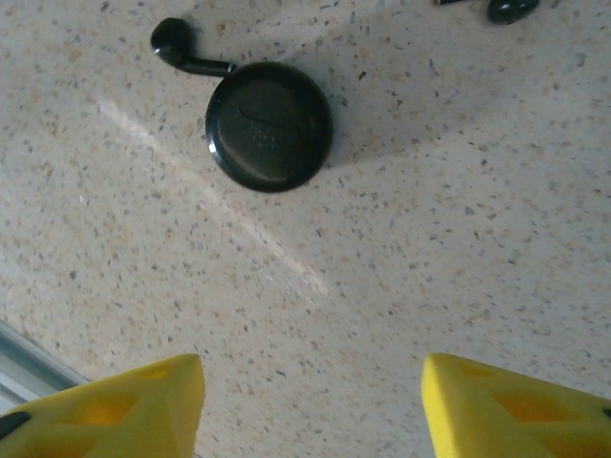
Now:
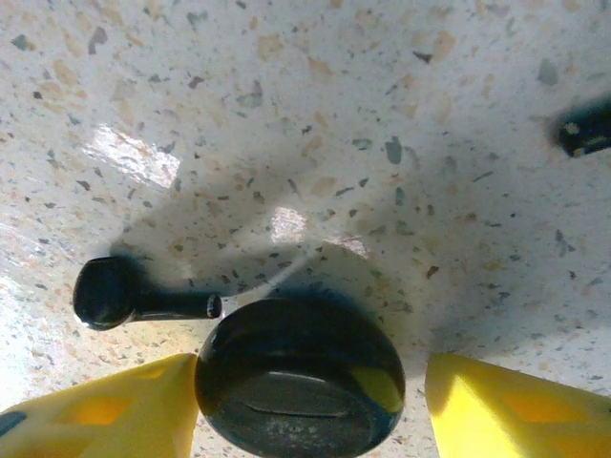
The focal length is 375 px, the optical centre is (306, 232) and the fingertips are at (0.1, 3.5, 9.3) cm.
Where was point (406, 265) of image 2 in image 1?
[348, 67]
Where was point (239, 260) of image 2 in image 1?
[255, 43]
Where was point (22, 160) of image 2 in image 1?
out of view
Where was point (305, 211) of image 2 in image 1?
[301, 16]
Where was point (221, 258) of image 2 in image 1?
[245, 39]
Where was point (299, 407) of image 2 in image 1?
[270, 114]
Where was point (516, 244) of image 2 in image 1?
[409, 64]
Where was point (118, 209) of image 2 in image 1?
out of view
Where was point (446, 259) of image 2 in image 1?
[371, 67]
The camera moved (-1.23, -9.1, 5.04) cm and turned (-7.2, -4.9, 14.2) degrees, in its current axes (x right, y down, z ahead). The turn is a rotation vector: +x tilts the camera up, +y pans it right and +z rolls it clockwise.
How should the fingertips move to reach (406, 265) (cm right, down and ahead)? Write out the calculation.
In image 1: (348, 67)
Lens distortion: small
With the camera's turn undone = (348, 67) rotated by (7.2, 4.9, -14.2) degrees = (333, -4)
Disparity in y = -4 - 265 = -269 px
Pixels from centre = -4 - 232 = -236 px
Depth = (focal length * move down - pixels from centre * move ahead) / disparity = (375 * (-9.1) - (-236) * 5.04) / (-269) = (-3412.5 - (-1189.44)) / (-269) = -2223.06 / (-269) = 8.3 cm
Right of the camera = (x - centre x) * depth / focal length = (406 - 306) * 8.3 / 375 = 2.2 cm
Down from the camera = (y - centre y) * depth / focal length = (265 - 232) * 8.3 / 375 = 0.7 cm
From the fingertips = (right, down, depth) - fingertips = (2.2, 0.7, 8.3) - (0.1, 3.5, 9.3) = (2.1, -2.8, -1.0) cm
Between the fingers? no
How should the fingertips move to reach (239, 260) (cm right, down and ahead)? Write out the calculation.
In image 1: (255, 43)
Lens distortion: small
With the camera's turn undone = (255, 43) rotated by (7.2, 4.9, -14.2) degrees = (231, -1)
Disparity in y = -1 - 260 = -261 px
Pixels from centre = -1 - 232 = -233 px
Depth = (focal length * move down - pixels from centre * move ahead) / disparity = (375 * (-9.1) - (-233) * 5.04) / (-261) = (-3412.5 - (-1174.32)) / (-261) = -2238.18 / (-261) = 8.6 cm
Right of the camera = (x - centre x) * depth / focal length = (239 - 306) * 8.6 / 375 = -1.5 cm
Down from the camera = (y - centre y) * depth / focal length = (260 - 232) * 8.6 / 375 = 0.6 cm
From the fingertips = (right, down, depth) - fingertips = (-1.5, 0.6, 8.6) - (0.1, 3.5, 9.3) = (-1.6, -2.9, -0.7) cm
Between the fingers? no
